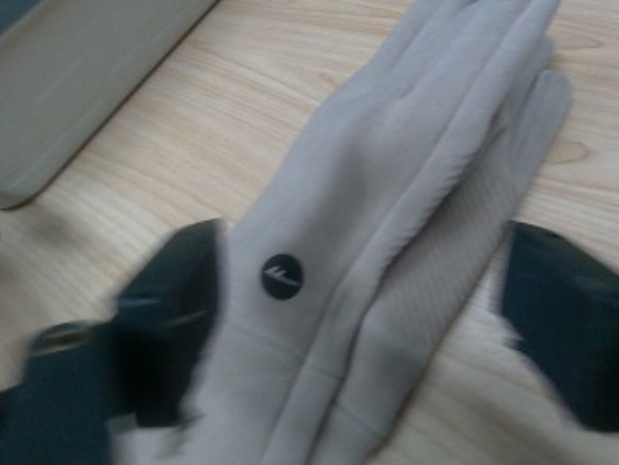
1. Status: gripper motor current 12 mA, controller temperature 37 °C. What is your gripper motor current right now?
My gripper motor current is 12 mA.
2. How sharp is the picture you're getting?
Rather soft and blurry.
3. Is the distance from the camera to the glove at [395, 219] smaller than the distance from the camera to point [53, 173]?
yes
4. What distance is the small round black logo at [281, 277] from the camera at? In inches, please.
5.7 inches
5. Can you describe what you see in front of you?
I see a pair of light grey fabric gloves lying on a surface with a pale wood grain. The dark fingers of my gripper are on either side, and part of a flat, greyish object with a rounded corner shows at the top left.
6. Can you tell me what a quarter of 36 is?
It's 9.
7. Tell me the distance between the camera and point [553, 317]. In inches, please.
3.1 inches
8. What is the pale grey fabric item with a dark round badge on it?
It's a glove, lying together with its matching partner.
